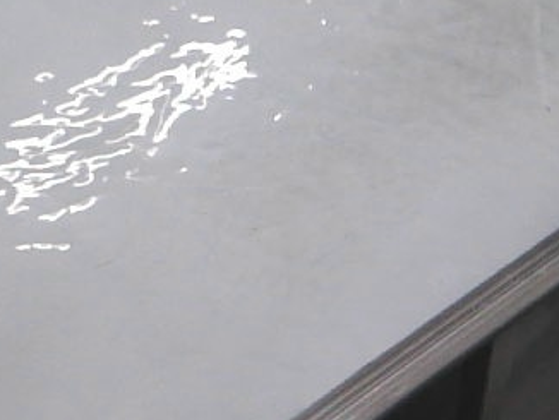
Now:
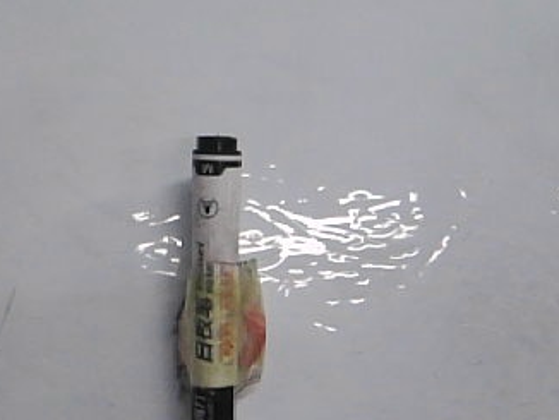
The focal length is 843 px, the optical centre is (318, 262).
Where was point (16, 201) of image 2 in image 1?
out of view
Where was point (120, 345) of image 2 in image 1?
out of view
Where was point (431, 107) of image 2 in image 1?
out of view
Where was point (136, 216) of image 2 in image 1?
out of view
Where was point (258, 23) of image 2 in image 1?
out of view
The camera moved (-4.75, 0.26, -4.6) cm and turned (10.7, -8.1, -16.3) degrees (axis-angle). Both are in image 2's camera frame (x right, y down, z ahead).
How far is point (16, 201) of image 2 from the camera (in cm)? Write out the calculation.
In image 1: out of view, so can't triangulate
Estimated depth ≈ 27.4 cm
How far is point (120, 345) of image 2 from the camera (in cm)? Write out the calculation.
In image 1: out of view, so can't triangulate
Estimated depth ≈ 28.5 cm
